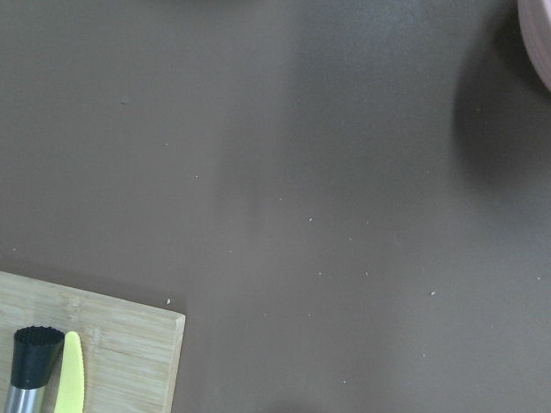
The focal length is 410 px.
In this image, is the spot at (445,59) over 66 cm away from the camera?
No.
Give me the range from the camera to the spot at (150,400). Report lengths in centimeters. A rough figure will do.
Estimated at 30 cm.
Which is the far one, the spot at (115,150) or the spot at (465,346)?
The spot at (115,150) is deeper.
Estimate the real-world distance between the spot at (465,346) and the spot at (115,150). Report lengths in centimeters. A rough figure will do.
Approximately 30 cm.
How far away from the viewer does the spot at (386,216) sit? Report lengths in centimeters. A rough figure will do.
Looks like 29 cm.
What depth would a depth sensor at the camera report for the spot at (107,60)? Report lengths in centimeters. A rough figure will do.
The depth is 33 cm.
